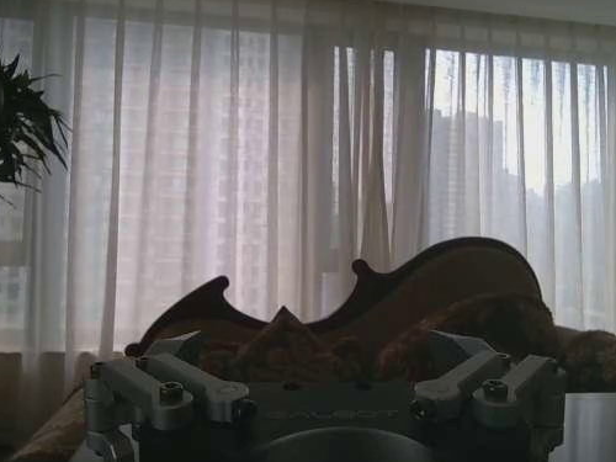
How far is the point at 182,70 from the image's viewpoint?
2.417 metres

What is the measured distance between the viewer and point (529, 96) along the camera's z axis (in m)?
2.788

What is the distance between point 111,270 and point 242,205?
2.340 ft

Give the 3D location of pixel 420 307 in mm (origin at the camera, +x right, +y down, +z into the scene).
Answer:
(437, 297, 1907)

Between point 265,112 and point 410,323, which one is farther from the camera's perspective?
point 265,112

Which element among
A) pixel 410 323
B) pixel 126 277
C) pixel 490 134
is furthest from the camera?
pixel 490 134

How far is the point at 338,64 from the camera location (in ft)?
8.456

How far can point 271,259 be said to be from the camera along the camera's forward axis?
2.472 metres

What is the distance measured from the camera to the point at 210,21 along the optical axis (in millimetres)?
2450

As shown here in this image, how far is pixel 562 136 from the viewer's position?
2.809 m

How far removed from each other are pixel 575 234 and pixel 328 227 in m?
1.447

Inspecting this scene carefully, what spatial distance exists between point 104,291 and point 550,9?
265.4cm

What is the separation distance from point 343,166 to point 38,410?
6.294 feet

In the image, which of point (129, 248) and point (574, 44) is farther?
point (574, 44)

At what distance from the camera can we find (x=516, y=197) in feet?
9.013

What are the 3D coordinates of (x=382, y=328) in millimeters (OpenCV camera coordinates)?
(284, 374, 1878)

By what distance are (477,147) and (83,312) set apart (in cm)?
224.6

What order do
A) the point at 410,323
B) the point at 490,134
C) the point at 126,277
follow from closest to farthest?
the point at 410,323
the point at 126,277
the point at 490,134

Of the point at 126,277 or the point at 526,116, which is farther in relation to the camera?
the point at 526,116

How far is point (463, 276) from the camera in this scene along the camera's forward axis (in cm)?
195.7

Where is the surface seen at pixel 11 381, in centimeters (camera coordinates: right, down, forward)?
(-140.7, 71.4, 223.1)

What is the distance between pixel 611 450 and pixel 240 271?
203.0 centimetres

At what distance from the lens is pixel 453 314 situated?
5.774ft
